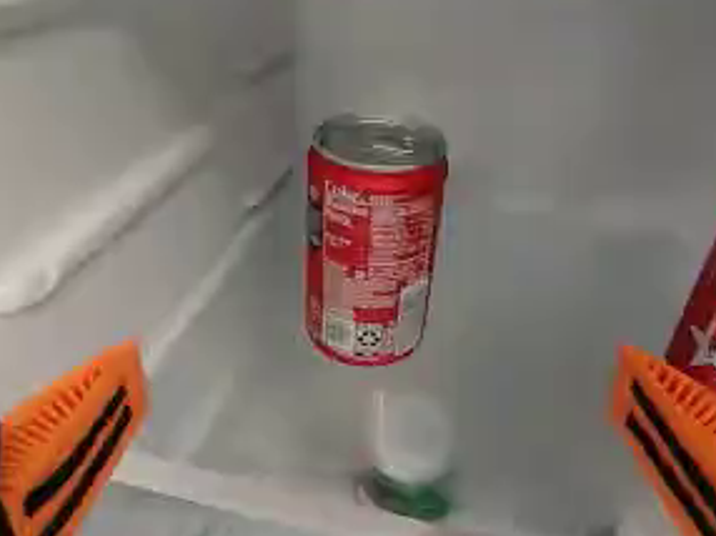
Is the red can at pixel (376,244) more than 13 cm in width? Answer: nope
Whats the length of the red can at pixel (376,244)
Answer in cm. Answer: roughly 10.9 cm
Work out how far the red can at pixel (376,244) is from the camera's viewpoint. Answer in cm. Answer: roughly 23.8 cm
